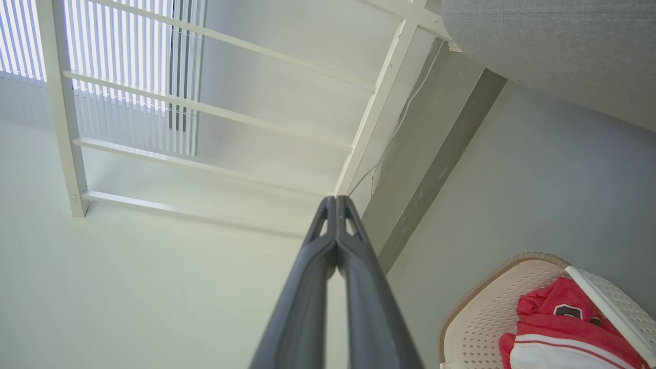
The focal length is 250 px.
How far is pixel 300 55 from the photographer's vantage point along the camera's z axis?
2.806 feet

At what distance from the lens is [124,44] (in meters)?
0.647

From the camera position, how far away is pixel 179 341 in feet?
2.593

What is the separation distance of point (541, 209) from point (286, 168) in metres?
0.825

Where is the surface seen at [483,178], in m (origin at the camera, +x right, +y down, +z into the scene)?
(0.371, -0.014, 0.597)

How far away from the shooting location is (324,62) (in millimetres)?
874

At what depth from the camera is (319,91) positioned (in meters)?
0.929

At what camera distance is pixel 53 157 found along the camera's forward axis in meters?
0.820

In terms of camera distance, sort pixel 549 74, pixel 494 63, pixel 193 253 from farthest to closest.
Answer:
pixel 193 253 > pixel 494 63 > pixel 549 74

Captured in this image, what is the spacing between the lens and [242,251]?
92.5 cm

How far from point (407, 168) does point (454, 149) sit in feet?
0.539

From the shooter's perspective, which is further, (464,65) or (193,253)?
(193,253)

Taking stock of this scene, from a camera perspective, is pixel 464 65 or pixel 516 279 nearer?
pixel 516 279

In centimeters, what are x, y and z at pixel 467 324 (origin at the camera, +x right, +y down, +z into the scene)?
(23.6, 23.8, 41.9)

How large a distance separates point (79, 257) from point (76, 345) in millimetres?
260

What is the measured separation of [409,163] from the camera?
31.07 inches

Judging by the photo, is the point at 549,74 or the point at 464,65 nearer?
the point at 549,74

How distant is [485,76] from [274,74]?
0.648m

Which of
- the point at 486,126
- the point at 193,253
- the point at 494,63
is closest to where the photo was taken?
the point at 494,63

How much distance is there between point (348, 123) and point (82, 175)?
914 millimetres

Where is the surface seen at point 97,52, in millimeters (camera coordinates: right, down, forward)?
(-627, -359, 647)

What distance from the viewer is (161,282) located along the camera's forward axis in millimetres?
821

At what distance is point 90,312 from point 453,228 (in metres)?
1.100
